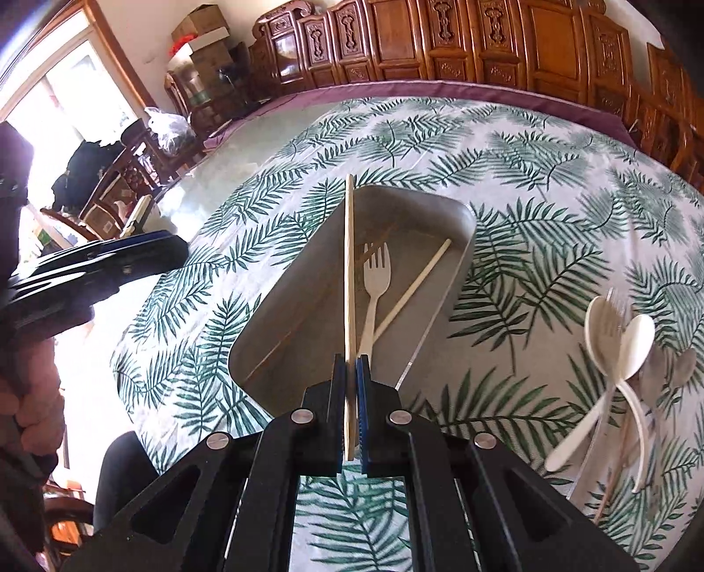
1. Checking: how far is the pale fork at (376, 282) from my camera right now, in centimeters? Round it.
Roughly 24 cm
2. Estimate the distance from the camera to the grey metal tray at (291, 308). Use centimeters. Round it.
Roughly 22 cm
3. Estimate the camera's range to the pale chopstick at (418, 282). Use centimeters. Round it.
Roughly 23 cm
